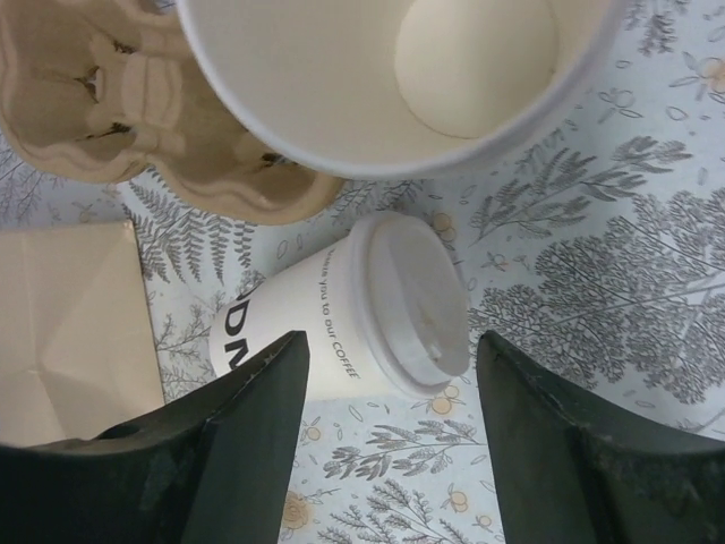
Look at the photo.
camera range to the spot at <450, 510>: 11.6 inches
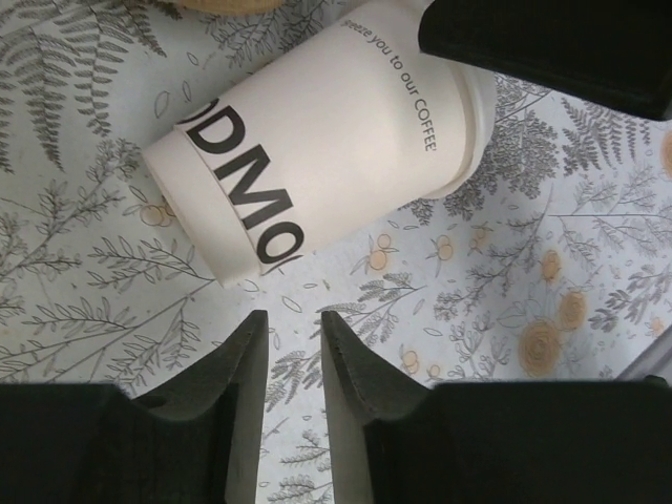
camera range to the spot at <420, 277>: 10.4 inches
